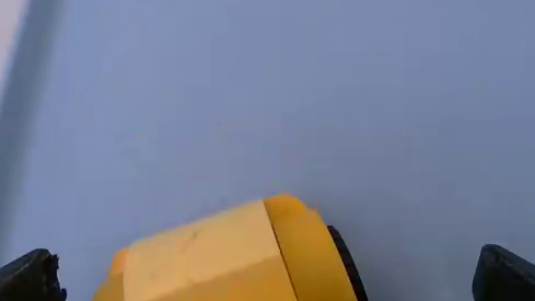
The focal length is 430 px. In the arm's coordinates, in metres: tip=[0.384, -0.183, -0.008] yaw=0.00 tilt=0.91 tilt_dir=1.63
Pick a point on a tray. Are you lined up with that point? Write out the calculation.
Tray: at (274, 23)
Spot straight below the gripper: (267, 271)
Offset right in the image ≈ 0.001 m
Offset up in the image ≈ 0.087 m
Image right, in the arm's axes = (cos(yaw), sin(yaw)) = (cos(0.00), sin(0.00)) = (1.000, 0.000)
Image up, in the arm's axes = (-sin(yaw), cos(yaw)) = (0.000, 1.000)
Move = offset right × image right + offset up × image up = 0.001 × (1.000, 0.000) + 0.087 × (0.000, 1.000) = (0.001, 0.087) m
New position = tip + move = (0.384, -0.183) + (0.001, 0.087) = (0.385, -0.096) m
Distance to move = √(0.001² + 0.087²) = 0.087 m
Lined up (within 0.02 m)? 0.087 ≥ 0.02, so no
